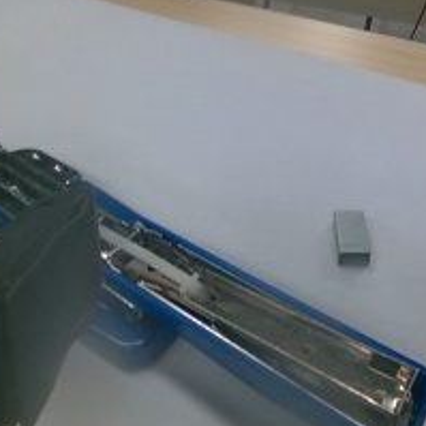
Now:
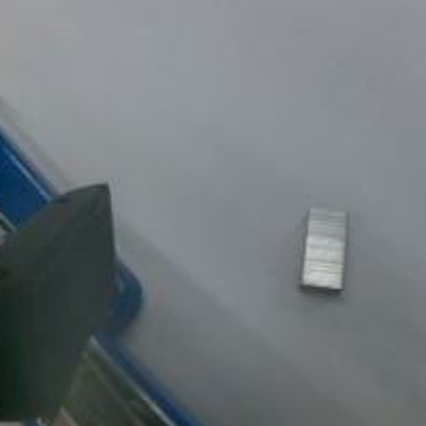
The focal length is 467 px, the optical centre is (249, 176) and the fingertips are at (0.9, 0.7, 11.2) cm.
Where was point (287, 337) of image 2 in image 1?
[335, 293]
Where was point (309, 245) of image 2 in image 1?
[339, 230]
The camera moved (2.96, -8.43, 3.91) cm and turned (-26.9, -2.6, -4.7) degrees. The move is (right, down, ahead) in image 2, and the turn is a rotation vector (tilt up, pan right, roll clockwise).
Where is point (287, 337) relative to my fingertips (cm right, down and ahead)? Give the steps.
In image 1: (335, 293)
Lens distortion: small
Corrected for the turn = (335, 293) rotated by (26.9, 2.6, 4.7) degrees = (356, 78)
Parallax in y = 78 - 337 = -259 px
Pixels from centre = 78 - 176 = -98 px
Depth = (focal length × move down - pixels from centre × move ahead) / parallax = (467 × (-8.43) - (-98) × 3.91) / (-259) = (-3936.81 - (-383.18)) / (-259) = -3553.63 / (-259) = 13.7 cm
Right of the camera = (x - centre x) × depth / focal length = (287 - 249) × 13.7 / 467 = 1.1 cm
Down from the camera = (y - centre y) × depth / focal length = (337 - 176) × 13.7 / 467 = 4.7 cm
From the fingertips = (right, down, depth) - fingertips = (1.1, 4.7, 13.7) - (0.9, 0.7, 11.2) = (0.2, 4.0, 2.5) cm
Between the fingers? no
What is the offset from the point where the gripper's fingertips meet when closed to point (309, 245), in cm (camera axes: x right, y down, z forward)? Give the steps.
In image 1: (339, 230)
Lens distortion: small
Corrected for the turn = (339, 230) rotated by (26.9, 2.6, 4.7) degrees = (372, 12)
Parallax in y = 12 - 245 = -233 px
Pixels from centre = 12 - 176 = -164 px
Depth = (focal length × move down - pixels from centre × move ahead) / parallax = (467 × (-8.43) - (-164) × 3.91) / (-233) = (-3936.81 - (-641.24)) / (-233) = -3295.57 / (-233) = 14.1 cm
Right of the camera = (x - centre x) × depth / focal length = (309 - 249) × 14.1 / 467 = 1.8 cm
Down from the camera = (y - centre y) × depth / focal length = (245 - 176) × 14.1 / 467 = 2.1 cm
From the fingertips = (right, down, depth) - fingertips = (1.8, 2.1, 14.1) - (0.9, 0.7, 11.2) = (0.9, 1.4, 2.9) cm
Between the fingers? no
